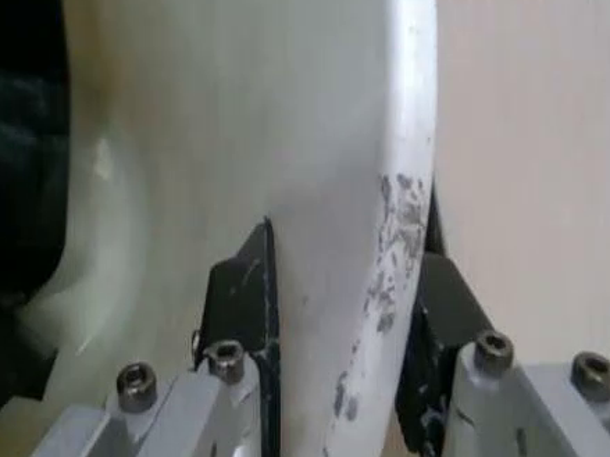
Question: Length of the straight line joining the spot at pixel (503, 282) and the spot at pixel (499, 107)?
1. 4 centimeters
2. 9 centimeters
Answer: 2

Question: Length of the straight line joining the spot at pixel (542, 284) and the spot at pixel (474, 82)?
1. 20 centimeters
2. 11 centimeters
Answer: 2

Question: Length of the straight line joining the spot at pixel (498, 52) and the spot at pixel (539, 292)?
1. 12 centimeters
2. 18 centimeters
3. 9 centimeters
Answer: 1

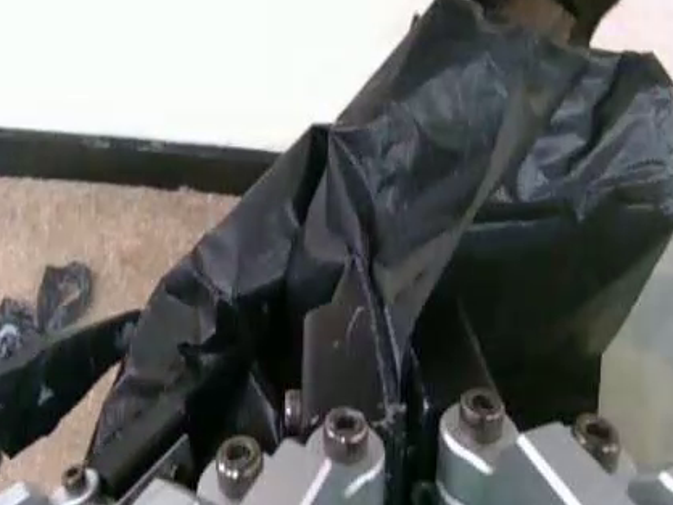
Question: Length of the straight line joining the spot at pixel (530, 274) and the spot at pixel (266, 132)?
1. 75 centimeters
2. 261 centimeters
3. 140 centimeters
4. 40 centimeters
Answer: 4

Question: Length of the straight line joining the spot at pixel (358, 217) and the spot at pixel (76, 317)?
1. 48 centimeters
2. 23 centimeters
3. 99 centimeters
Answer: 1

Question: Length of the straight line joining the spot at pixel (50, 105) and the spot at pixel (185, 422)?
1. 34 centimeters
2. 49 centimeters
Answer: 2

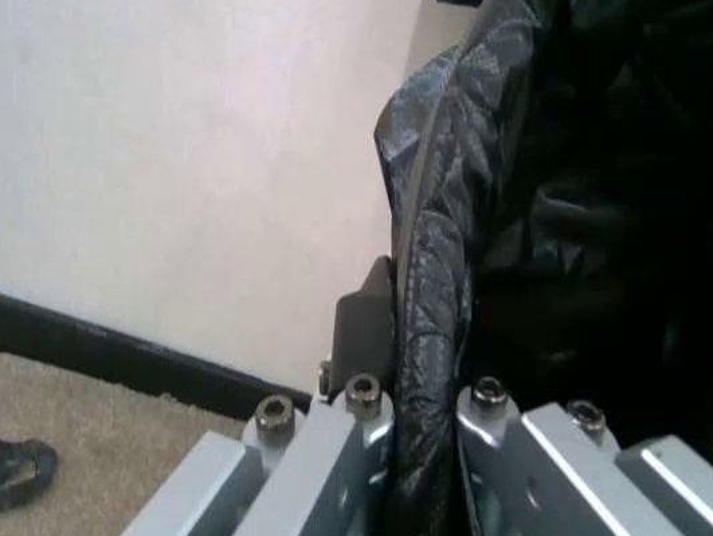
Question: Length of the straight line joining the spot at pixel (439, 175) and the spot at pixel (104, 231)?
1. 45 centimeters
2. 90 centimeters
3. 22 centimeters
Answer: 1

Question: Length of the straight line joining the spot at pixel (335, 473) and the spot at pixel (145, 147)?
1. 42 centimeters
2. 66 centimeters
Answer: 1

Question: Length of the straight line joining the spot at pixel (187, 28) and the spot at pixel (90, 85)?
1. 10 centimeters
2. 19 centimeters
Answer: 1

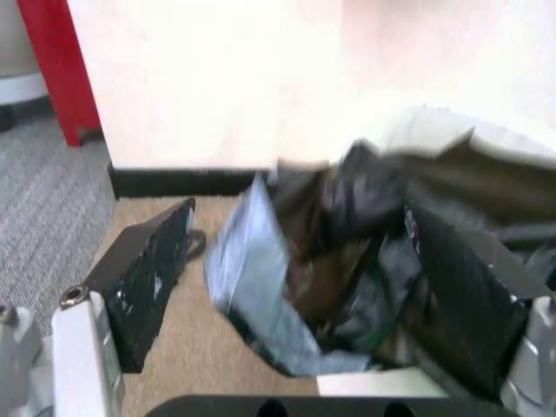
Question: Length of the straight line joining the spot at pixel (139, 21) and the spot at pixel (238, 110)?
1. 35 centimeters
2. 19 centimeters
3. 63 centimeters
Answer: 2

Question: Length of the straight line joining the spot at pixel (148, 135) and the spot at pixel (305, 61)?
1. 145 centimeters
2. 88 centimeters
3. 32 centimeters
4. 53 centimeters
Answer: 3

Question: Length of the straight line joining the spot at pixel (14, 40) and the spot at pixel (494, 40)?
1. 102 centimeters
2. 65 centimeters
3. 161 centimeters
4. 41 centimeters
Answer: 1

